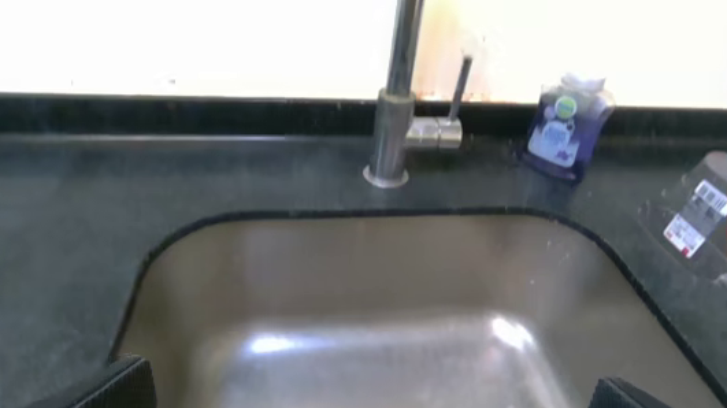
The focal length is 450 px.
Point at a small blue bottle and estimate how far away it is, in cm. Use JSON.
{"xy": [578, 104], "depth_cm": 49.2}
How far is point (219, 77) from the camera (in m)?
0.480
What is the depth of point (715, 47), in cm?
57.5
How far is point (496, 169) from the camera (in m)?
0.534
